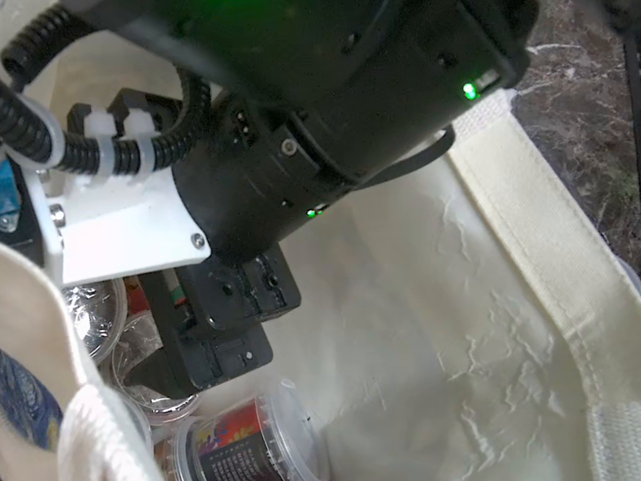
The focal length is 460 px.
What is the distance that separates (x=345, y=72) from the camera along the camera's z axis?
132 mm

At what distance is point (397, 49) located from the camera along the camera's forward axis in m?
0.14

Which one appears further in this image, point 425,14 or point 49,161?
point 425,14

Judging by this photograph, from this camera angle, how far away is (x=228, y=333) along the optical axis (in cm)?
17.8

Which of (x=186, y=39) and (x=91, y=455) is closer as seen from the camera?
(x=91, y=455)

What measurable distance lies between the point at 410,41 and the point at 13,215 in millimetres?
115

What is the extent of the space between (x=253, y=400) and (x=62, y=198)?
6.61 inches

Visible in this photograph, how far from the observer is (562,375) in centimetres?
21.1

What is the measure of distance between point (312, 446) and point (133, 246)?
0.598ft

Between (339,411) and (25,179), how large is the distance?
234 millimetres

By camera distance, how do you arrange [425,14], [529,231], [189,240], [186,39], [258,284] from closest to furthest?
[186,39], [425,14], [189,240], [258,284], [529,231]

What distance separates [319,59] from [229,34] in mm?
27

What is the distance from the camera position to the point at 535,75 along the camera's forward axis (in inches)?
23.32

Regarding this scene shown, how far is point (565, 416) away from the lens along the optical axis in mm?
205

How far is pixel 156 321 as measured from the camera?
17.2 centimetres

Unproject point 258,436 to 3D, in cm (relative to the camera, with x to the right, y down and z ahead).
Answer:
(-3.3, 9.9, 24.2)

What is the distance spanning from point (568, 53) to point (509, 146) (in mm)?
431

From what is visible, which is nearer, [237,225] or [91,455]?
[91,455]

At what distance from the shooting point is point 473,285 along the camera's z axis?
0.24 metres

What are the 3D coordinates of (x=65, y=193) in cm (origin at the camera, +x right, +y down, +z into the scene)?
(-7.7, -1.4, 12.9)

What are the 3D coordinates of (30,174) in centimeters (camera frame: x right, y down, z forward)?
(-8.3, -1.9, 11.9)

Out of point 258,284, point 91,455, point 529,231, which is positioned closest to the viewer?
point 91,455

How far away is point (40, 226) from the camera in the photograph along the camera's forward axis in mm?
119
